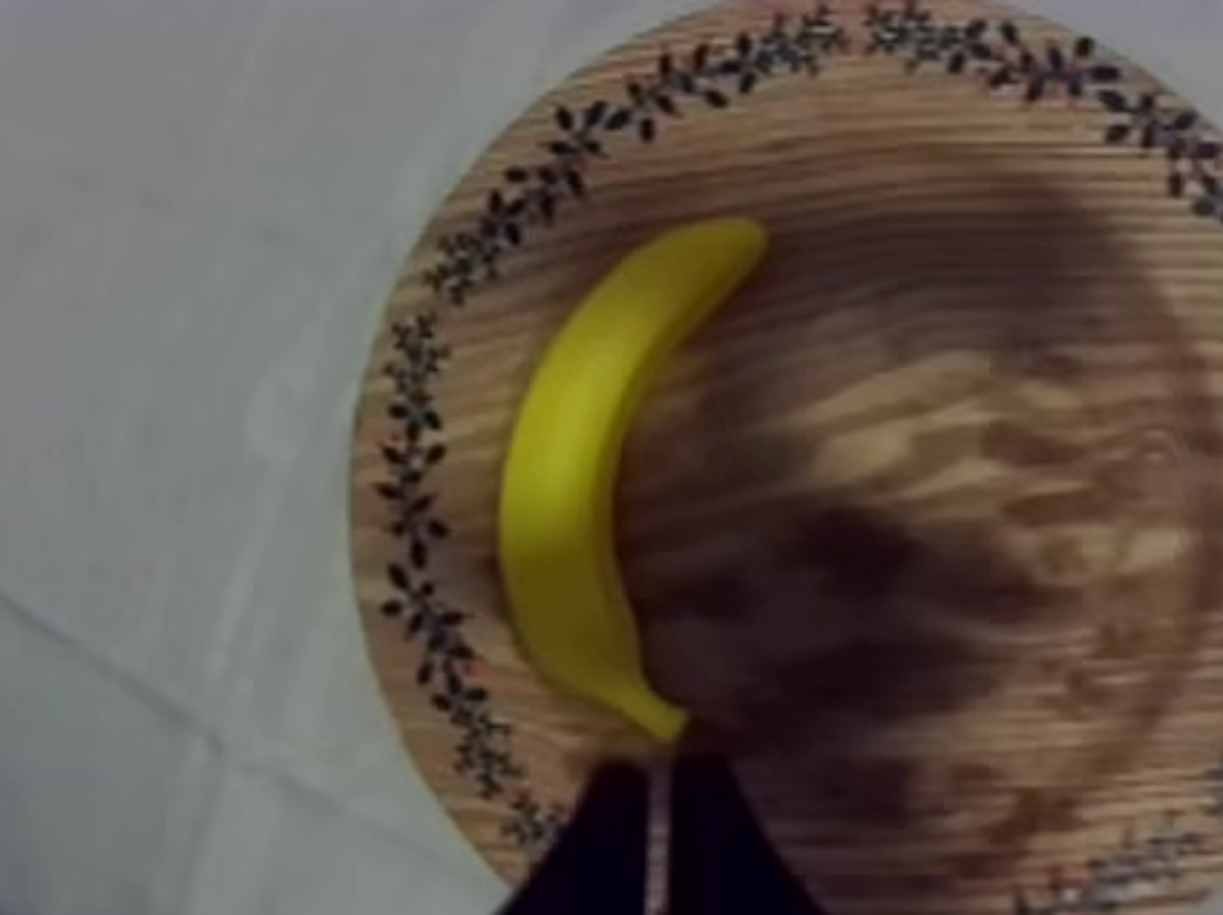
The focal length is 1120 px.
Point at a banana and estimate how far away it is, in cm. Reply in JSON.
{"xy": [677, 274], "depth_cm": 29.8}
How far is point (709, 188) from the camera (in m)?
0.319
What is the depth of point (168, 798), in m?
0.369
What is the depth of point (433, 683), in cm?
33.6
